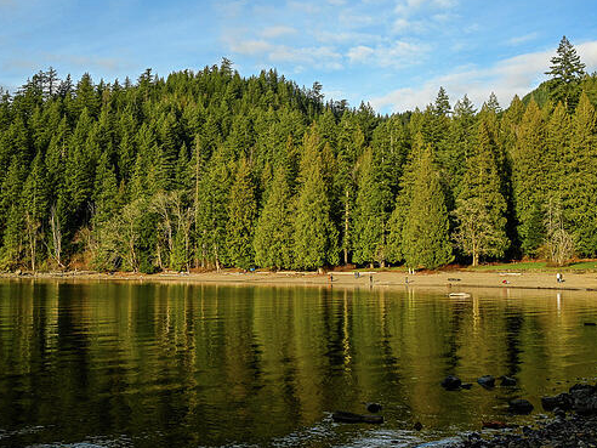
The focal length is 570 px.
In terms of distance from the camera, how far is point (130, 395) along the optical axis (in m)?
17.1

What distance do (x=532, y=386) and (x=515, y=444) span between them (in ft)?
20.6

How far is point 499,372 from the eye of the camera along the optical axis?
19520 millimetres

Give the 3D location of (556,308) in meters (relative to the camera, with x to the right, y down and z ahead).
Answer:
(17.19, 5.60, 38.72)

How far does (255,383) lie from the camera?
1865 cm

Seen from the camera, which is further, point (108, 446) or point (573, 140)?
point (573, 140)

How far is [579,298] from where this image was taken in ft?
153

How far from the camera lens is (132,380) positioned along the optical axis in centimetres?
1913

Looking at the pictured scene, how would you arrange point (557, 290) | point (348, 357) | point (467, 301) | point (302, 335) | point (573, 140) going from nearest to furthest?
point (348, 357) → point (302, 335) → point (467, 301) → point (557, 290) → point (573, 140)

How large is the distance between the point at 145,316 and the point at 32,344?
1232cm

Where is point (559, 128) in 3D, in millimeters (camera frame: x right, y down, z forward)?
(35899, -13238, 78083)

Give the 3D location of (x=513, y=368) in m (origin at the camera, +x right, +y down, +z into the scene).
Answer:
(7.37, 4.91, 19.99)

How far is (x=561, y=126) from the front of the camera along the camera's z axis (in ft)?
256

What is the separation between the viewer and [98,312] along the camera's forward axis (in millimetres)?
41566

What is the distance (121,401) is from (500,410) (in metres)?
10.2

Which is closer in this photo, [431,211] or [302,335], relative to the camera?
[302,335]

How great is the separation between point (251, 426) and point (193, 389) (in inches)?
173

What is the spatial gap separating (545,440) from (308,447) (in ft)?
15.7

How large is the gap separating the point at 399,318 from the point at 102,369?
64.1 feet

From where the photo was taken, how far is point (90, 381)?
745 inches

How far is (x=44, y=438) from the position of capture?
13.2 meters

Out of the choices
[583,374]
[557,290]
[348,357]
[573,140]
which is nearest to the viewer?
[583,374]

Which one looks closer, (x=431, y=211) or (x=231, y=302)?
(x=231, y=302)
